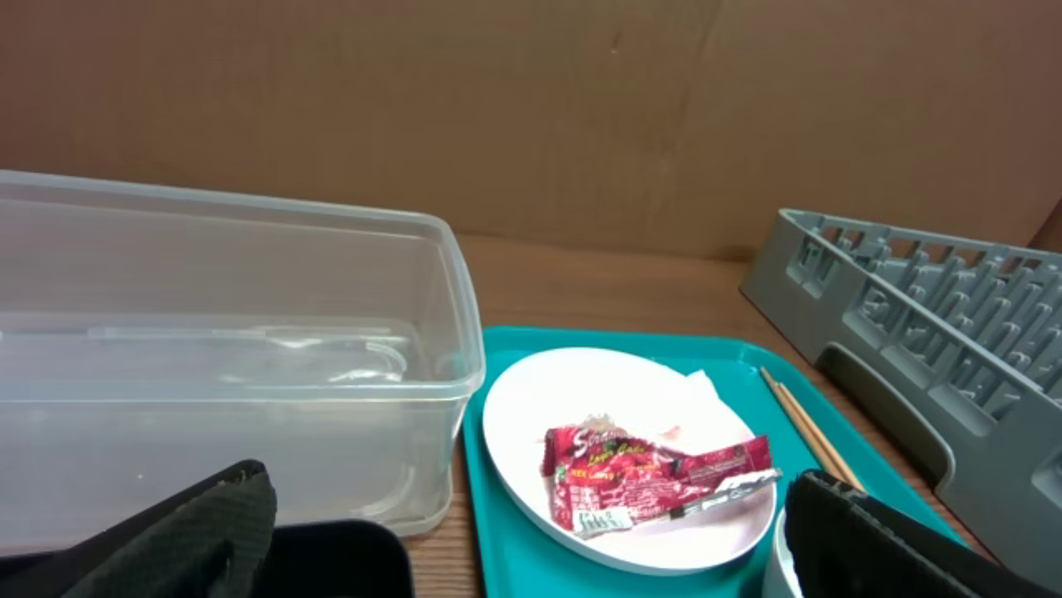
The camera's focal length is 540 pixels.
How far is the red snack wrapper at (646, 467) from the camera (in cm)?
31.4
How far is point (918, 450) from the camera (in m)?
0.414
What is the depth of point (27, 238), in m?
0.309
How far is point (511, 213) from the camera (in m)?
0.616
